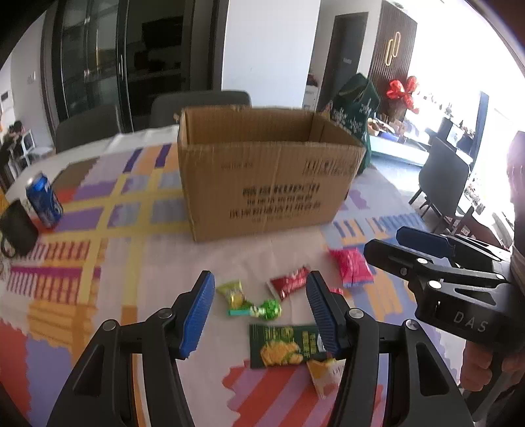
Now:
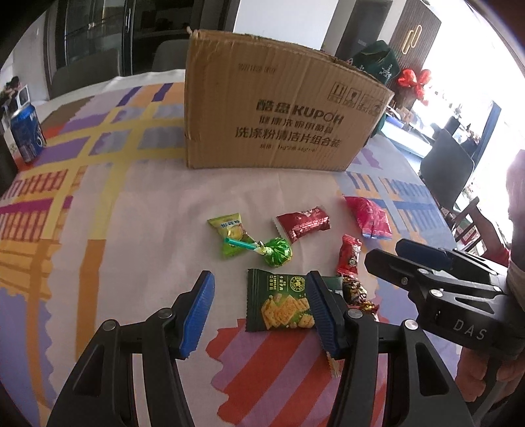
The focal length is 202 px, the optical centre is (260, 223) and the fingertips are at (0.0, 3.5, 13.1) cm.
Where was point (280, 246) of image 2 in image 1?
[271, 307]
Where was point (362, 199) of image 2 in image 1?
[343, 252]
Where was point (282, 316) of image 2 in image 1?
[276, 357]
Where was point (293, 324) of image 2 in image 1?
[285, 362]
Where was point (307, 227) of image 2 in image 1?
[293, 287]
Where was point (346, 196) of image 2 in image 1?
[331, 249]
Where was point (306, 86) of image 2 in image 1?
[282, 169]
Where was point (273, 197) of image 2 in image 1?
[267, 260]
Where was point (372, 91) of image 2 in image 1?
[343, 155]
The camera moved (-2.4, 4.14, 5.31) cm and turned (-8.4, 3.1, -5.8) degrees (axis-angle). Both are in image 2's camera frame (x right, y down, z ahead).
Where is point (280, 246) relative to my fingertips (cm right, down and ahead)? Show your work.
Match in image 1: (271, 307)
Lens distortion: too large to triangulate
Depth ≈ 16.6 cm
Right of the camera = (x − centre x) × depth / focal length = (280 − 260) × 16.6 / 202 = 1.6 cm
Down from the camera = (y − centre y) × depth / focal length = (246 − 223) × 16.6 / 202 = 1.9 cm
Offset = (right, down, depth) − fingertips = (1.6, 1.9, 16.6) − (0.0, 3.5, 13.1) = (1.6, -1.6, 3.5) cm
Between the fingers? no
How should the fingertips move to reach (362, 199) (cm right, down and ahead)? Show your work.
Match in image 1: (343, 252)
Lens distortion: too large to triangulate
Depth ≈ 22.3 cm
Right of the camera ≈ 12.5 cm
Down from the camera ≈ -2.9 cm
Offset = (right, down, depth) − fingertips = (12.5, -2.9, 22.3) − (0.0, 3.5, 13.1) = (12.5, -6.4, 9.2) cm
Between the fingers? no
